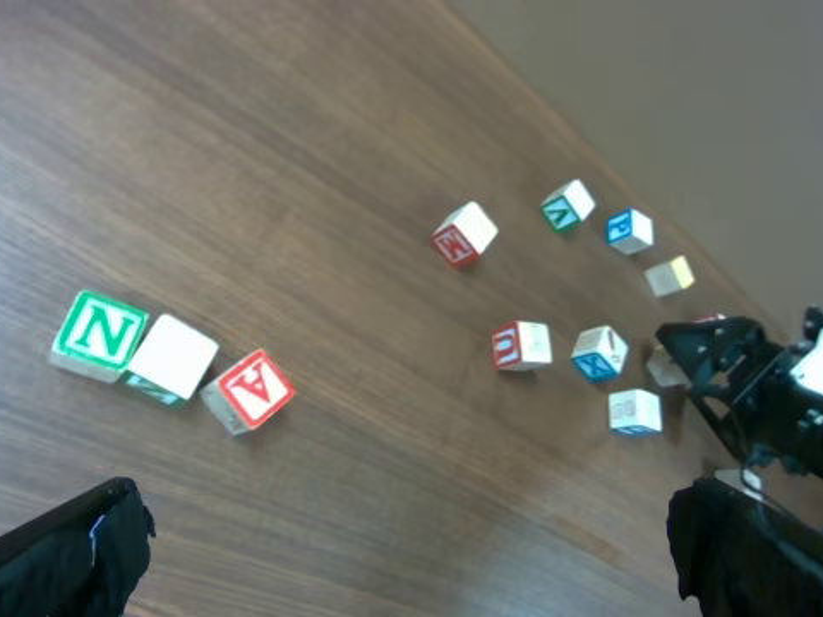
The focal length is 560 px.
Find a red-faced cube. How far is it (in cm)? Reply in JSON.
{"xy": [251, 391], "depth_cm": 27.0}
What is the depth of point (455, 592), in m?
0.340
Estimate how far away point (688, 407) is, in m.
0.545
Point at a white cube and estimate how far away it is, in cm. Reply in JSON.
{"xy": [628, 225], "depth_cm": 52.4}
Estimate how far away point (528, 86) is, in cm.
53.2
